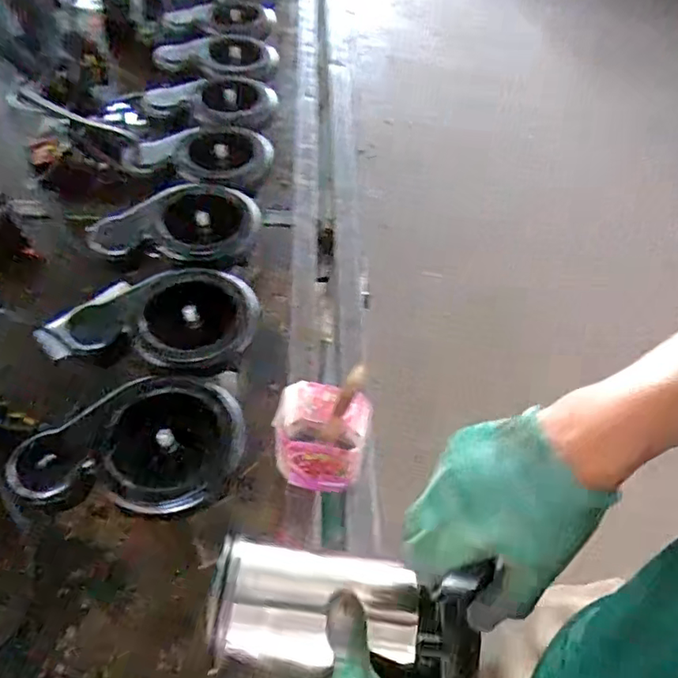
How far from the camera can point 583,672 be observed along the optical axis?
373mm

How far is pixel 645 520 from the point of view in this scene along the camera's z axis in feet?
1.898

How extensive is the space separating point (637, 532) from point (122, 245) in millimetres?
597

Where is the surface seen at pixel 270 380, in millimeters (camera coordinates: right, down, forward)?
(-81, 49, 677)

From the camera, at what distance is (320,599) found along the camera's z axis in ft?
1.369

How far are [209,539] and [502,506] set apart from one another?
13.10 inches

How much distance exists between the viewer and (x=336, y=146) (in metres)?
1.011

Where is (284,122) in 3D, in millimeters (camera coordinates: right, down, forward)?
(-93, -370, 977)

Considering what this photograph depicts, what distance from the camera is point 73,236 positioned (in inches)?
31.15

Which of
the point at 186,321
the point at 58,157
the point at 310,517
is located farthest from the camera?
the point at 58,157

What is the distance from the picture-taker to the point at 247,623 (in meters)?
0.404

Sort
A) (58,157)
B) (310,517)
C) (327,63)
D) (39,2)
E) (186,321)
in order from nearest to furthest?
1. (186,321)
2. (310,517)
3. (58,157)
4. (39,2)
5. (327,63)

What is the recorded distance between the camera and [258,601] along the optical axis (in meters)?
0.412

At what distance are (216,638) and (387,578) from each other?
0.130 meters

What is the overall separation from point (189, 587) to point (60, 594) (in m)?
0.121

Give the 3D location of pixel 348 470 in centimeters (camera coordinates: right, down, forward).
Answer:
(1.0, 13.0, 56.2)

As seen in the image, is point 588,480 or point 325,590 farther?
point 325,590

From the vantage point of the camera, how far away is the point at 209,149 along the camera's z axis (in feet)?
2.234

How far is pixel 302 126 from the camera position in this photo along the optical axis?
3.259 feet

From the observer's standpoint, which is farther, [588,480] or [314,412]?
[314,412]

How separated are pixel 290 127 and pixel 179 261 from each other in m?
0.500

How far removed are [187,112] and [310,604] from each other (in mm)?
591

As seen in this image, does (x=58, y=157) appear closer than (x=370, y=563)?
No
